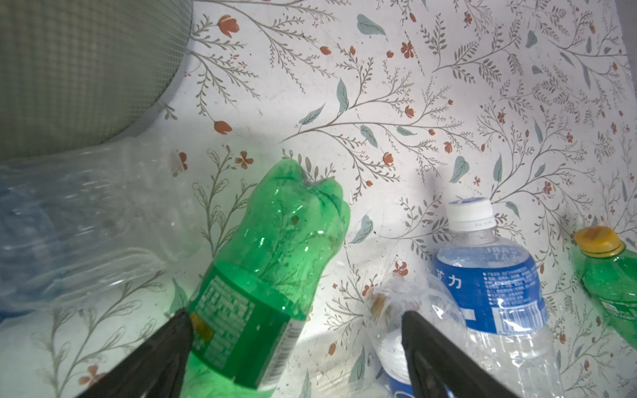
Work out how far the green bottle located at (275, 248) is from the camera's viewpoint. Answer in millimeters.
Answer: around 109 millimeters
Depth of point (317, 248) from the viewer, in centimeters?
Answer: around 12.0 centimeters
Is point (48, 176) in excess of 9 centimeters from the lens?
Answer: yes
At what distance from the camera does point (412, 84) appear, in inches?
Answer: around 8.3 inches
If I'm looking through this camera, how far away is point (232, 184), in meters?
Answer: around 0.155 meters
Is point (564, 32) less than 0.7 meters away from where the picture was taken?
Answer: yes
